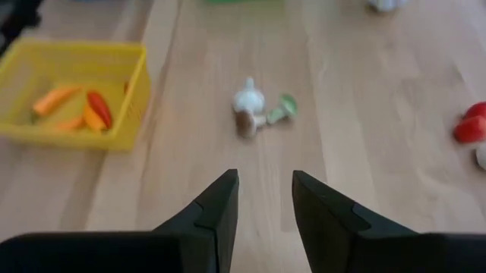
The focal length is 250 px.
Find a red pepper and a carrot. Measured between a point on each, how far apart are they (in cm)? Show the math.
Red pepper: pixel (96, 101), depth ≈ 28.3 cm
Carrot: pixel (59, 94), depth ≈ 29.4 cm
Gap in the image plane ≈ 5.3 cm
Depth gap = 29.4 − 28.3 = 1.1 cm
Total distance = √(gap in the image plane² + depth gap²) = √(5.3² + 1.1²) = 5.4 cm
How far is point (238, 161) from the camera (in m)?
0.26
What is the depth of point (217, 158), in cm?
26.3
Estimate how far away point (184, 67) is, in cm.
32.4
